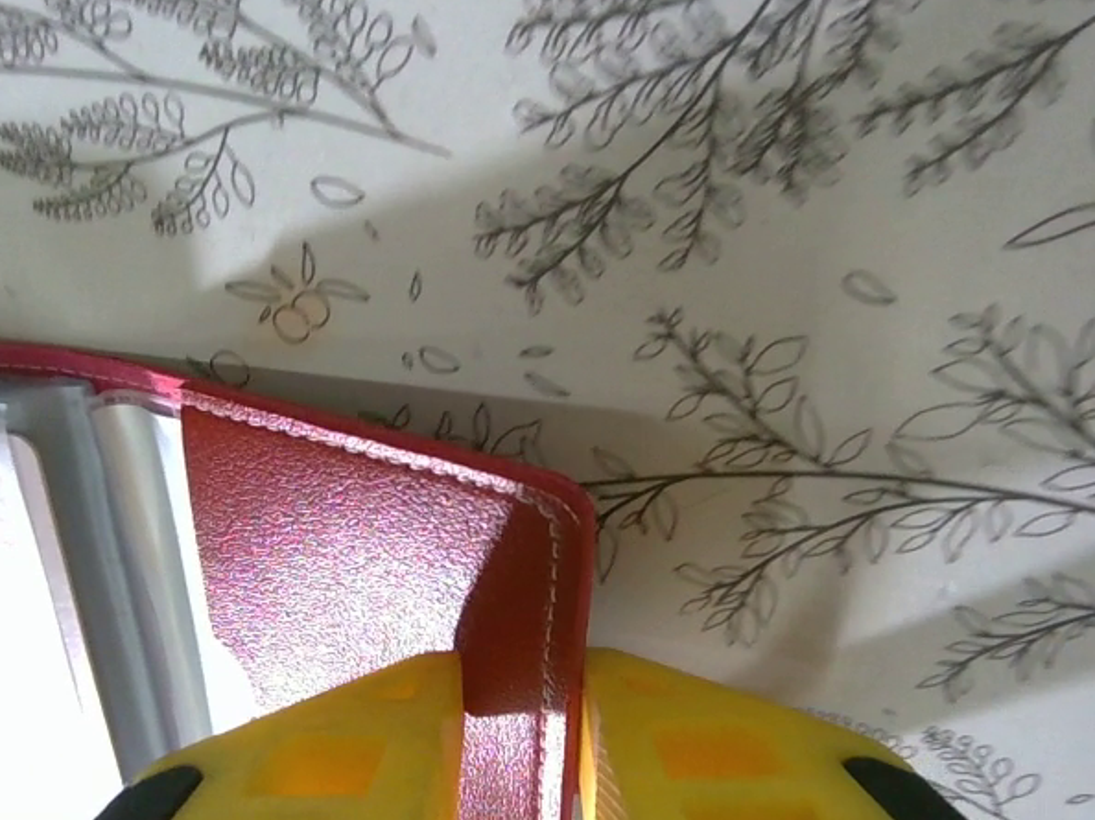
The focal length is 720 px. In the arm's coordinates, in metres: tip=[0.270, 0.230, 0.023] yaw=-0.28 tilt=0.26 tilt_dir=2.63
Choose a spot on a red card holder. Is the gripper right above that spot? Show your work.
Red card holder: pixel (364, 548)
Going straight down, the gripper lands at: (520, 683)
Error right in the image ≈ -0.022 m
Error up in the image ≈ 0.015 m
Image right, in the arm's axes = (cos(yaw), sin(yaw)) = (cos(-0.28), sin(-0.28)) = (0.961, -0.276)
Image up, in the arm's axes = (-sin(yaw), cos(yaw)) = (0.276, 0.961)
Move = error right × image right + error up × image up = -0.022 × (0.961, -0.276) + 0.015 × (0.276, 0.961) = (-0.017, 0.020) m
New position = tip + move = (0.270, 0.230) + (-0.017, 0.020) = (0.253, 0.250) m
Length of the move = √((-0.017)² + 0.020²) = 0.026 m
Lined up (within 0.02 m)? 0.026 ≥ 0.02, so no
